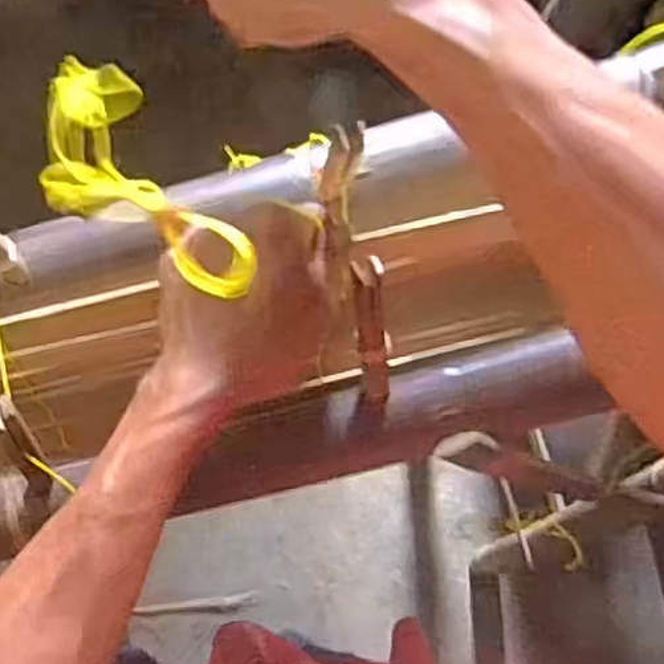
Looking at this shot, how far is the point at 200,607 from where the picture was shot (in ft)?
4.014

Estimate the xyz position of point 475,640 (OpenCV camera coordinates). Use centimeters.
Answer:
(21.1, 47.2, 124.3)

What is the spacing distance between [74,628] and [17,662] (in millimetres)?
25

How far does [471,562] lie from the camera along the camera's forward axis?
1263 mm

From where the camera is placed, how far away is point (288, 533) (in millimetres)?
1268

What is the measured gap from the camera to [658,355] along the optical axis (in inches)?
11.55

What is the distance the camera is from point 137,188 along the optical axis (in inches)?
11.46

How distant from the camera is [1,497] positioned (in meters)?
0.394

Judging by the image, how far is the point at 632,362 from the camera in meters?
0.300

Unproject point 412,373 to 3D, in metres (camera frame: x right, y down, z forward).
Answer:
(0.038, 0.026, 0.452)

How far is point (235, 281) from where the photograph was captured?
0.971 feet

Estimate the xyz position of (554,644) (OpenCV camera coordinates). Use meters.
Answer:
(0.316, 0.463, 1.219)

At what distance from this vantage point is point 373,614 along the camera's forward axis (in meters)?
1.199
